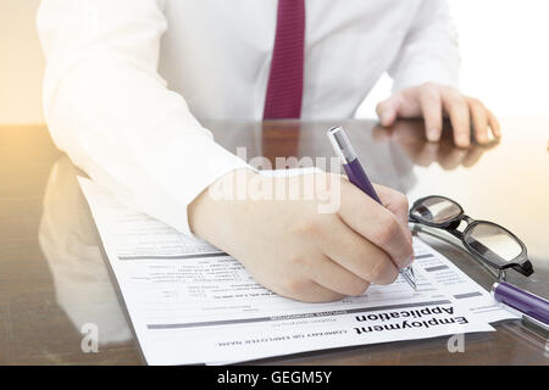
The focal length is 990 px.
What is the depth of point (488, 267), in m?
0.62
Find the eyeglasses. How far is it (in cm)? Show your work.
Pixel: (473, 234)
Edge pixels: (416, 201), (532, 268)
Size in pixels = sqrt((532 - 416)^2 + (268 - 201)^2) = 134 px
Actual size: about 8.6 cm
Distance = focal length * actual size / size in pixels = 990 * 8.6 / 134 = 63.5 cm
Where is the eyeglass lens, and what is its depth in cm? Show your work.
Pixel: (492, 241)
Edge pixels: (467, 232), (521, 252)
Size in pixels = sqrt((521 - 467)^2 + (252 - 232)^2) = 58 px
Actual size: about 3.7 cm
Distance = focal length * actual size / size in pixels = 990 * 3.7 / 58 = 63.2 cm
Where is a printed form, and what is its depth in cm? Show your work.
Pixel: (255, 317)
Edge pixels: (116, 277), (515, 317)
Size in pixels = sqrt((515 - 116)^2 + (317 - 277)^2) = 401 px
Actual size: about 22.4 cm
Distance = focal length * actual size / size in pixels = 990 * 22.4 / 401 = 55.3 cm
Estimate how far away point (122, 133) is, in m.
0.70
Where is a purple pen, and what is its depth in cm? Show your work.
Pixel: (360, 179)
Edge pixels: (333, 128), (416, 289)
Size in pixels = sqrt((416 - 333)^2 + (289 - 128)^2) = 181 px
Actual size: about 10.1 cm
Distance = focal length * actual size / size in pixels = 990 * 10.1 / 181 = 55.2 cm
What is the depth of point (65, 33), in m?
0.79
